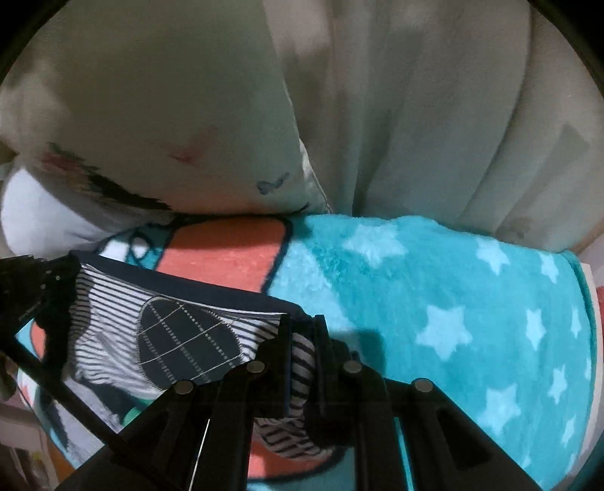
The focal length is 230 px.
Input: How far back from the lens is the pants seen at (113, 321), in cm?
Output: 15.0 cm
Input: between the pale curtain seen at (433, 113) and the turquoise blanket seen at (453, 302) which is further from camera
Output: The turquoise blanket
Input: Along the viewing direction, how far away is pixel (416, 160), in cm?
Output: 18.5 cm
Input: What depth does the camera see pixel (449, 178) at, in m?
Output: 0.188 m
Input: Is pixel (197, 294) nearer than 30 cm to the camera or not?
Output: Yes
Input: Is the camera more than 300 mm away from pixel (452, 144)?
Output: No
